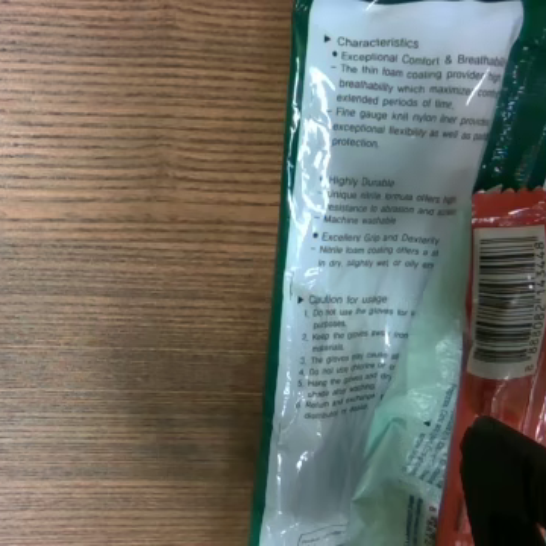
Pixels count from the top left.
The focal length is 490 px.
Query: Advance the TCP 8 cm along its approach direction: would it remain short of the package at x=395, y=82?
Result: no
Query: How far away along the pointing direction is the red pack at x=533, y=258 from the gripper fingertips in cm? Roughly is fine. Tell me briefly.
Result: About 2 cm.
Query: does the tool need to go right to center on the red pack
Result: yes
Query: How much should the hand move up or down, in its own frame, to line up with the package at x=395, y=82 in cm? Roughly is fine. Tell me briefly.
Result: That's 6 cm up, gripper frame.
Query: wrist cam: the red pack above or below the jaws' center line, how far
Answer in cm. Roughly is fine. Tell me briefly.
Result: That's 3 cm up, gripper frame.
